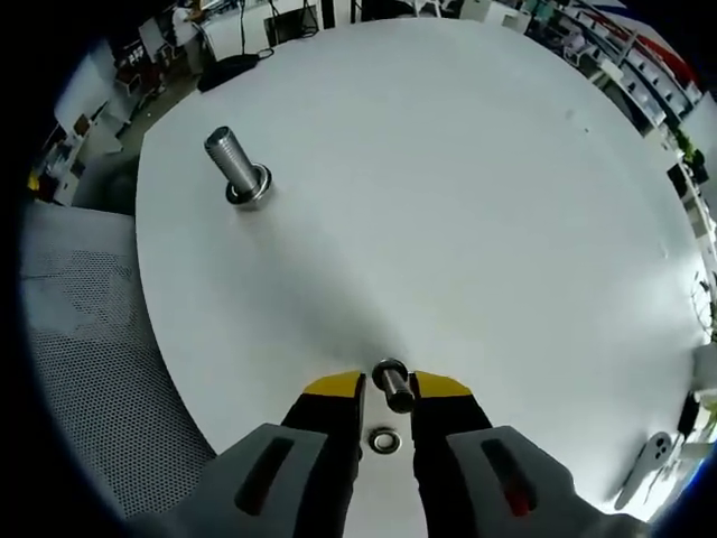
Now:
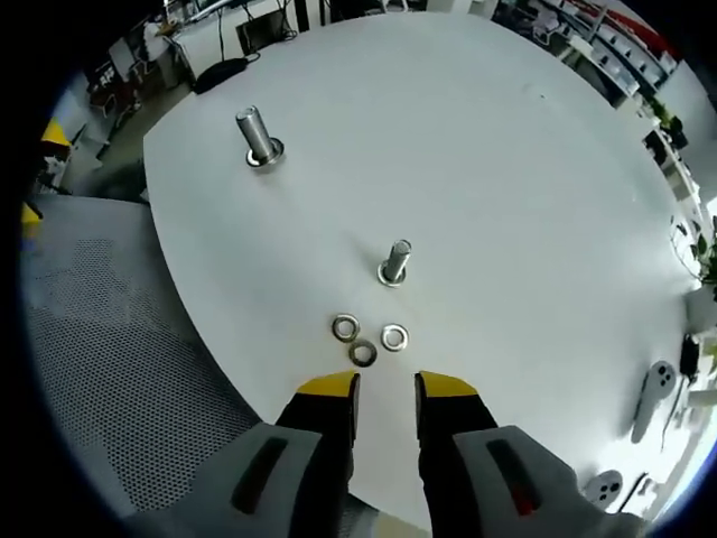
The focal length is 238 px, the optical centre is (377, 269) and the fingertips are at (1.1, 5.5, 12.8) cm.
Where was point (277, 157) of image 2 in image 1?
[263, 190]
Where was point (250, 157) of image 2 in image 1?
[232, 190]
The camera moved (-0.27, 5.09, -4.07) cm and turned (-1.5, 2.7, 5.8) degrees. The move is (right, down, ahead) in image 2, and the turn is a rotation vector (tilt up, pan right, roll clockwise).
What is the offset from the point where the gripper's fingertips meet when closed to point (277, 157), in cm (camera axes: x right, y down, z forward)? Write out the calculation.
Same point in image 1: (263, 190)
Lens distortion: too large to triangulate
Depth by eye ≈ 18.0 cm
Right of the camera ≈ -8.9 cm
Down from the camera ≈ -10.0 cm
Offset = (right, down, depth) − fingertips = (-8.9, -10.0, 18.0) − (1.1, 5.5, 12.8) = (-10.0, -15.5, 5.2) cm
Between the fingers? no
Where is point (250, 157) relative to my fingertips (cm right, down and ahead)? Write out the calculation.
Same point in image 1: (232, 190)
Lens distortion: large, but it mostly cancels out here
With the camera's turn undone = (232, 190) rotated by (1.5, -2.7, -5.8) degrees = (207, 197)
Parallax in x = 207 − 250 = -43 px
Pixels from centre = 207 − 377 = -170 px
Depth = (focal length × move right − pixels from centre × move ahead) ÷ parallax = (238 × (-0.27) − (-170) × (-4.07)) ÷ (-43) = (-64.26 − 691.9) ÷ (-43) = -756.16 ÷ (-43) = 17.6 cm
Right of the camera ≈ -11.6 cm
Down from the camera ≈ -10.3 cm
Offset = (right, down, depth) − fingertips = (-11.6, -10.3, 17.6) − (1.1, 5.5, 12.8) = (-12.7, -15.8, 4.8) cm
Between the fingers? no
